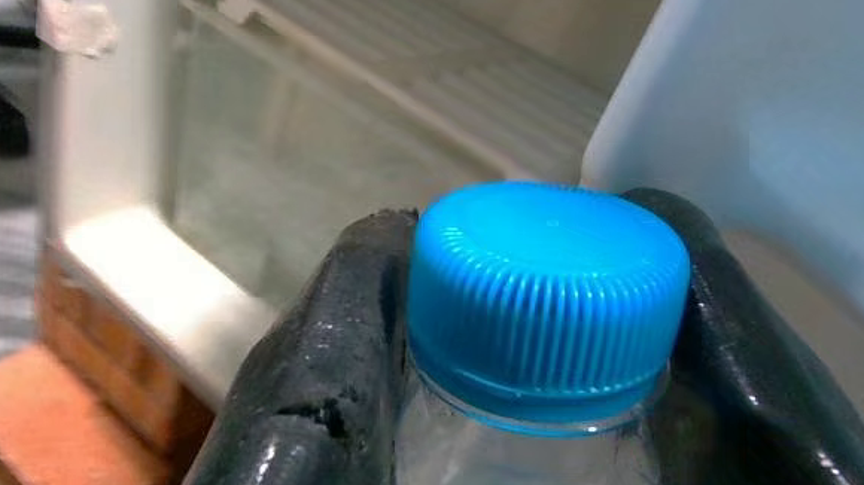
[request] What would you say the width of the blue cap located at column 550, row 287 is?
[reply] That'd be about 3.0 centimeters.
